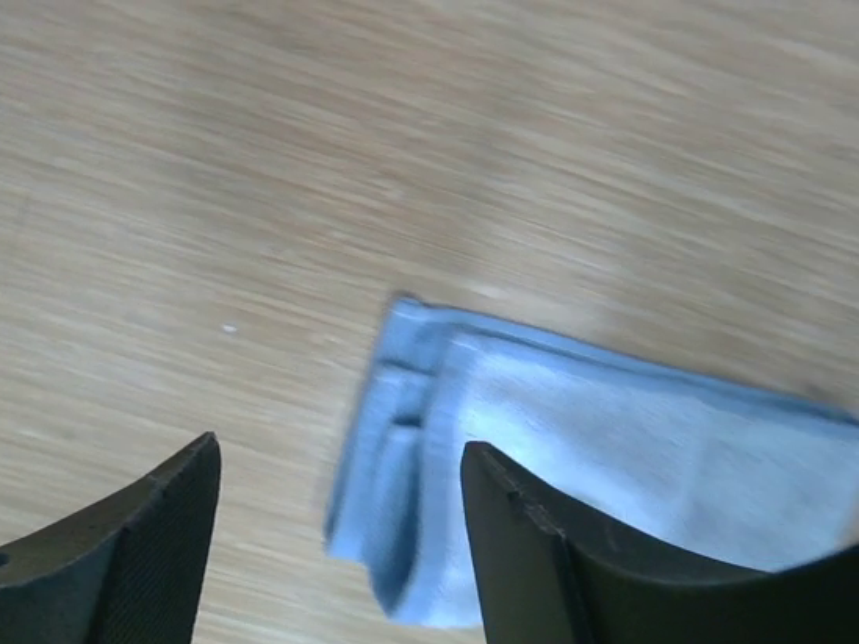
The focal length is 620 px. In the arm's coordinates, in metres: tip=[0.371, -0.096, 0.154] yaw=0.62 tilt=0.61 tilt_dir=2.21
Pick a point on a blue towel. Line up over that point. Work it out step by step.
Blue towel: at (736, 472)
Where the gripper would land: (352, 336)
Offset right in the image: about 0.191 m
Offset up in the image: about -0.069 m
Image right, in the arm's axes = (cos(yaw), sin(yaw)) = (cos(0.62), sin(0.62)) = (0.814, 0.581)
Image up, in the arm's axes = (-sin(yaw), cos(yaw)) = (-0.581, 0.814)
Move = offset right * image right + offset up * image up = 0.191 * (0.814, 0.581) + (-0.069) * (-0.581, 0.814) = (0.196, 0.055) m
New position = tip + move = (0.371, -0.096) + (0.196, 0.055) = (0.567, -0.041) m
Distance to move = sqrt(0.196^2 + 0.055^2) = 0.204 m
Already lined up (within 0.02 m)? 0.204 >= 0.02, so no
